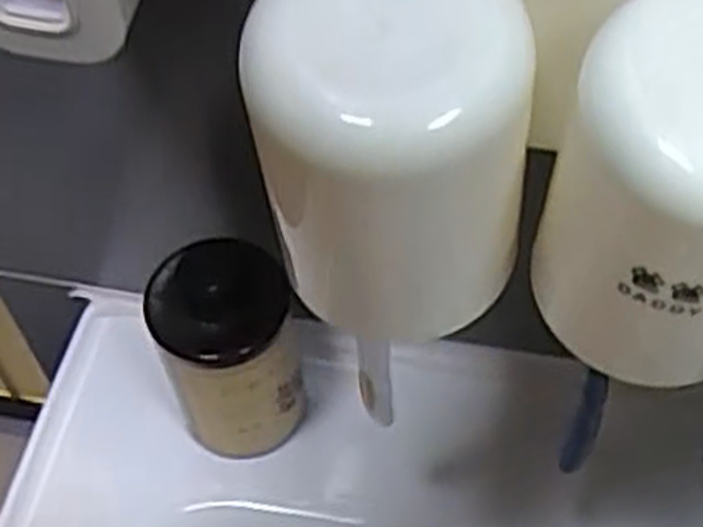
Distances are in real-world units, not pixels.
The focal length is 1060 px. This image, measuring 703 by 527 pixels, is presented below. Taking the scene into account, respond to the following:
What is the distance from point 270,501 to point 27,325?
0.654 feet

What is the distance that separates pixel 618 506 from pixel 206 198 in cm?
24.9

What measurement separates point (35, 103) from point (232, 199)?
0.095 metres

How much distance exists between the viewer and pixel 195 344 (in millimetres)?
447

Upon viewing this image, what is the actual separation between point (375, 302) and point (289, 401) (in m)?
0.258

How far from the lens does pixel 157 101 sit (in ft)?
1.463

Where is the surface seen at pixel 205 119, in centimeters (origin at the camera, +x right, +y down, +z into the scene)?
(-6.1, -6.0, 44.7)

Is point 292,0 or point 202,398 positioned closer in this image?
point 292,0

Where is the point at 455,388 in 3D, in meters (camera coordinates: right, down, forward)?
(0.052, 0.063, 0.531)

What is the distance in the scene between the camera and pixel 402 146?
211 millimetres

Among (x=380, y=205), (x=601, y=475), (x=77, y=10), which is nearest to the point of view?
(x=380, y=205)

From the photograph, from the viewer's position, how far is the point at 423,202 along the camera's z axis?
216mm

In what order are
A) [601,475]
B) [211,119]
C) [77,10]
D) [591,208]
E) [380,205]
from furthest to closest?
[601,475], [211,119], [77,10], [591,208], [380,205]

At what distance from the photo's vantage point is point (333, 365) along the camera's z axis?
0.550 metres

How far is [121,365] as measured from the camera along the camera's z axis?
0.570m

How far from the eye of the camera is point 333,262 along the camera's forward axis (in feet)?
0.827

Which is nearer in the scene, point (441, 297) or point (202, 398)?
point (441, 297)

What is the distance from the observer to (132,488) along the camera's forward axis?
541 millimetres

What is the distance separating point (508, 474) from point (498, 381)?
4.6 centimetres

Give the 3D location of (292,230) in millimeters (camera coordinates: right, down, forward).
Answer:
(-14, -8, 247)

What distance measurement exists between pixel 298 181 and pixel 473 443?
1.058 feet

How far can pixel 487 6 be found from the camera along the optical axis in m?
0.214
